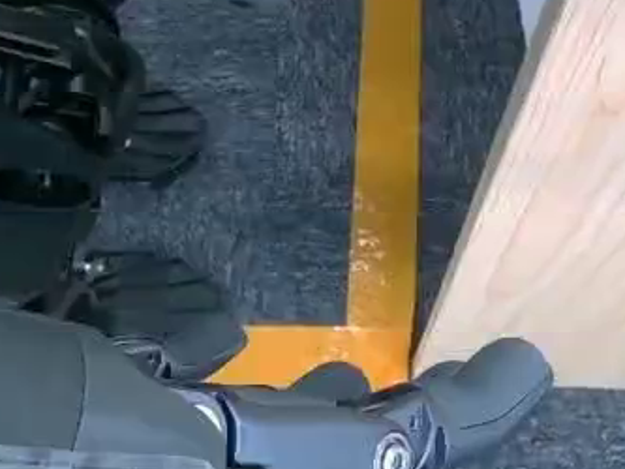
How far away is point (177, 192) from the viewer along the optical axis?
0.828m

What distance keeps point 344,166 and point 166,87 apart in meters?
0.213

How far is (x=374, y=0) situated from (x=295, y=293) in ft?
1.164

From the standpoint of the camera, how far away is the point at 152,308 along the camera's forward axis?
76.7 cm

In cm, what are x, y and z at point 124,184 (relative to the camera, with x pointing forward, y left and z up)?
(83.2, 19.1, 5.2)

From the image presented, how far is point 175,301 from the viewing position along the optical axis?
77.1 centimetres

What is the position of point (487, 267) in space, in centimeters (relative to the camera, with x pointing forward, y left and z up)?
(44.0, -9.4, -1.7)

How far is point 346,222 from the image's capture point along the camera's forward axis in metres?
0.813

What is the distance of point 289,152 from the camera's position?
840 millimetres

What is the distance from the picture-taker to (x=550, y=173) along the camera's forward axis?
1.056ft

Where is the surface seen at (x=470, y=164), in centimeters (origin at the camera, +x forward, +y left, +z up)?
(83.5, -16.3, 7.4)

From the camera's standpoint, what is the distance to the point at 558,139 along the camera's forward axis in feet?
0.963

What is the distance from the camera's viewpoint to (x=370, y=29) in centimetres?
89.4

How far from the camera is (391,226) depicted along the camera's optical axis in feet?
2.664
